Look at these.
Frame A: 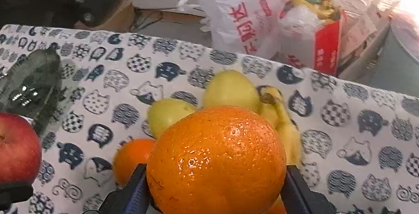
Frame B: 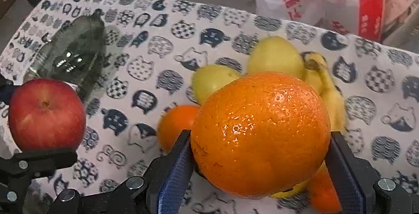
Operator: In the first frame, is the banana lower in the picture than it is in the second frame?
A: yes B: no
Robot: A
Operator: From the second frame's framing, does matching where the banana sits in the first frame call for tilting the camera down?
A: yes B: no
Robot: B
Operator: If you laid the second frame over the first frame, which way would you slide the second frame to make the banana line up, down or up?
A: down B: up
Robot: A
